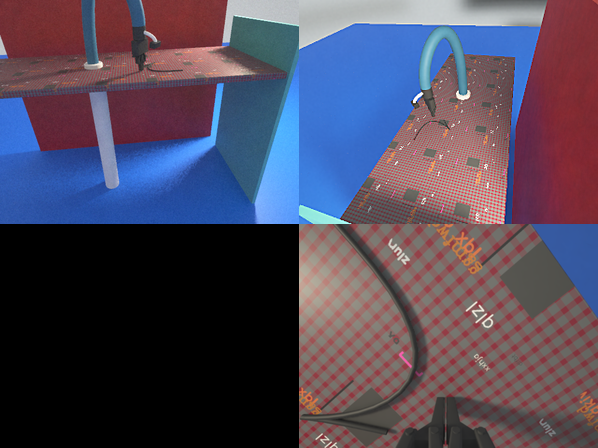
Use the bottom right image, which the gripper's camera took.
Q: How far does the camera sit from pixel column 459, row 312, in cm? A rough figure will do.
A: Close to 11 cm.
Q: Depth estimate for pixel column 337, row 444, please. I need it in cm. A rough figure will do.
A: It's about 14 cm away.
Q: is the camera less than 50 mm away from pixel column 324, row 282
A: No
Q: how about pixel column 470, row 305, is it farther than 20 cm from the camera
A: No
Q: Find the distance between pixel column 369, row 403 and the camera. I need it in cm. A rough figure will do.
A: 13 cm or so.
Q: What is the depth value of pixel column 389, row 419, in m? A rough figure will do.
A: I'd say 0.13 m.
